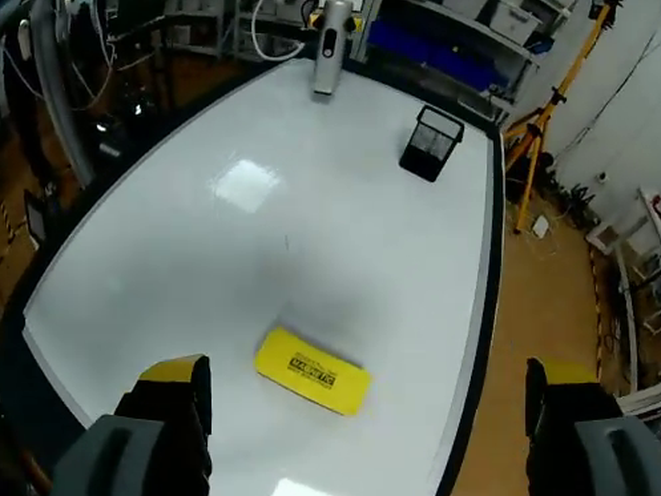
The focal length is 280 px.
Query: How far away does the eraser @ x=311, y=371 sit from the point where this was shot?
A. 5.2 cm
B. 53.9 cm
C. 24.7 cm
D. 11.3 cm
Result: C
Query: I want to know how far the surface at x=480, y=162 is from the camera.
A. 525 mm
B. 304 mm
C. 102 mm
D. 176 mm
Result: A
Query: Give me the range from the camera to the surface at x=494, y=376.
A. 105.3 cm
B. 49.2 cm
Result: A
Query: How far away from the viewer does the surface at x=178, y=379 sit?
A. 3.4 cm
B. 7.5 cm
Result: B
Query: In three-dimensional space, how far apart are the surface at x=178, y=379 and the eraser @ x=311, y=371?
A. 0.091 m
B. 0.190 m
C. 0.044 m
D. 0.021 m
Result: B
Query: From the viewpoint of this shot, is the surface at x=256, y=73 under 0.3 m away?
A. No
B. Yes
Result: A
